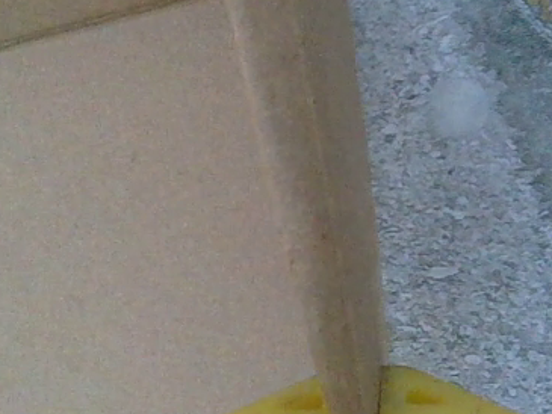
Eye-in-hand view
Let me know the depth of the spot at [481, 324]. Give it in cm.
12.1
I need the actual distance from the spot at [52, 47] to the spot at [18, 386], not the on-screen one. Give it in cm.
8.5
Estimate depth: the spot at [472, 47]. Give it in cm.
10.8
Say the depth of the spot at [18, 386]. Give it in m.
0.161
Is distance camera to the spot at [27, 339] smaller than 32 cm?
yes
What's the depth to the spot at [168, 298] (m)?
0.135
